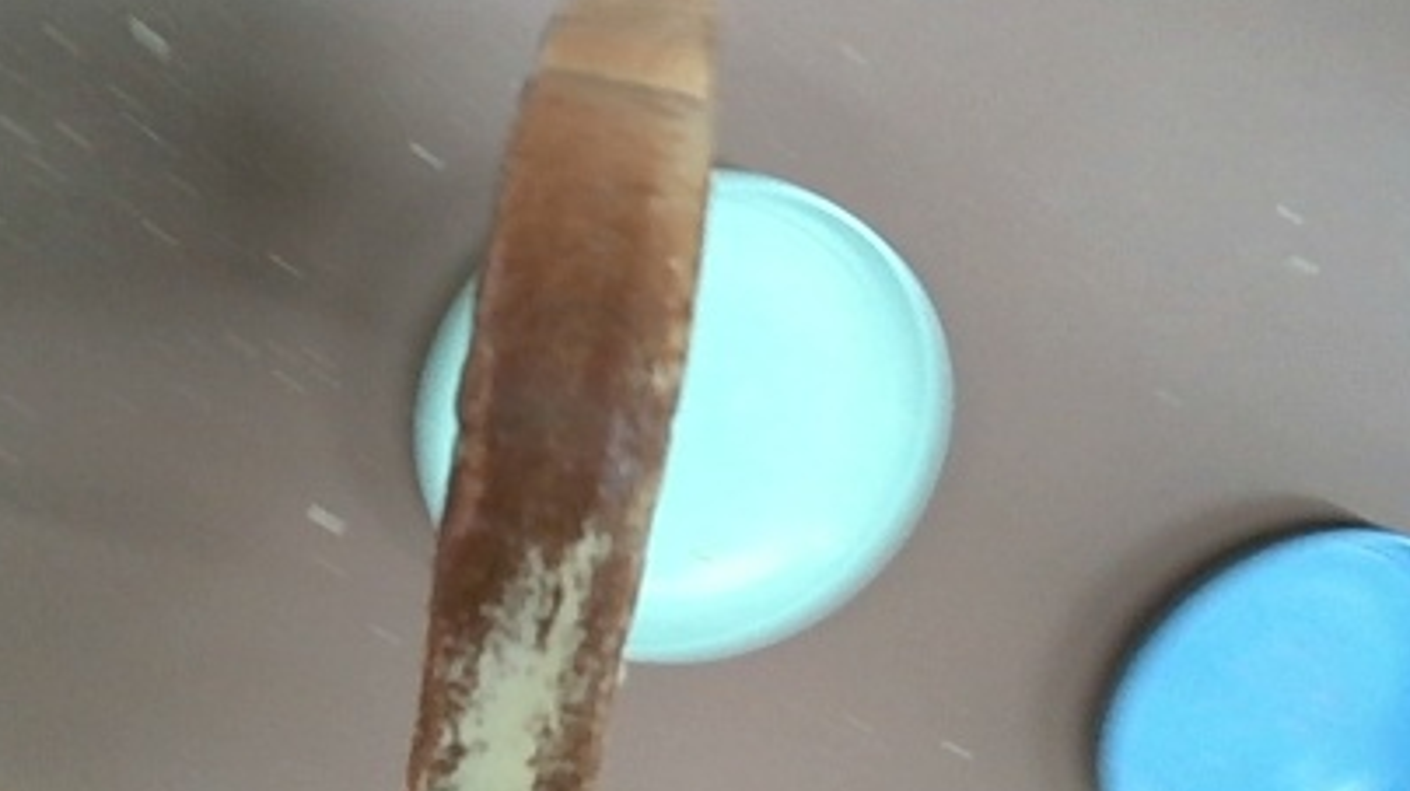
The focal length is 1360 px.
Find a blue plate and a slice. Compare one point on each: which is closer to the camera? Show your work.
Blue plate: pixel (1303, 701), depth ≈ 64.5 cm
Slice: pixel (603, 183), depth ≈ 11.4 cm
Depths: 11.4 < 64.5
Answer: slice
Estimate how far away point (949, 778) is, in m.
0.633
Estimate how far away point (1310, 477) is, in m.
0.602
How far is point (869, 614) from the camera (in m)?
0.587
